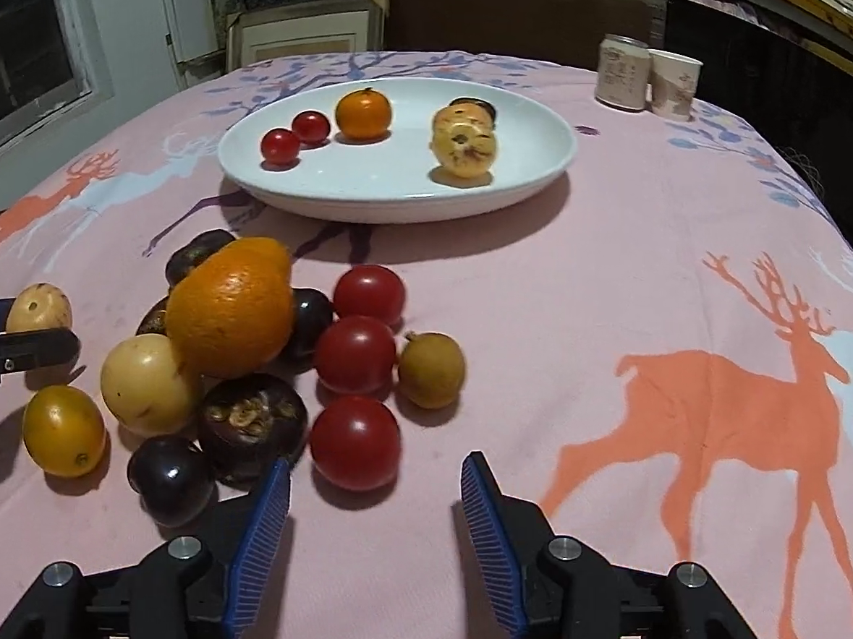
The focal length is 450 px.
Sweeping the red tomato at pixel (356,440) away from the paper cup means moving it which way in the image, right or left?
Left.
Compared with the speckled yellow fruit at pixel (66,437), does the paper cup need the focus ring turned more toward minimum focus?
No.
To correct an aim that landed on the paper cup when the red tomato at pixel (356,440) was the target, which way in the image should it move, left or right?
Left.
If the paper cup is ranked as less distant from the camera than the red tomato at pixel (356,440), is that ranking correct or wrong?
Wrong.
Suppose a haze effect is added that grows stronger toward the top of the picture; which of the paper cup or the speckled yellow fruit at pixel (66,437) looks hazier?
The paper cup.
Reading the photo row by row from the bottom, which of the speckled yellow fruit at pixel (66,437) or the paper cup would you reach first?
The speckled yellow fruit.
